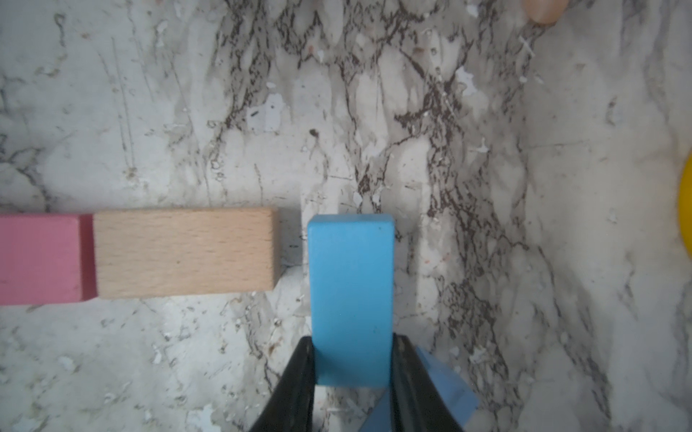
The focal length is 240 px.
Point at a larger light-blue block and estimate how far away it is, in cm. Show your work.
Location: (349, 240)
Edges: (310, 300), (392, 300)
Apparent span = 392 − 310 = 82 px
True span ≈ 2.9 cm
Distance from the camera = focal length × true span ÷ apparent span = 240 × 2.9 ÷ 82 = 8.5 cm
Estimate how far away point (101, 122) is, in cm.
9.4
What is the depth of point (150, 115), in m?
0.096
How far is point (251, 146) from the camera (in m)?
0.101
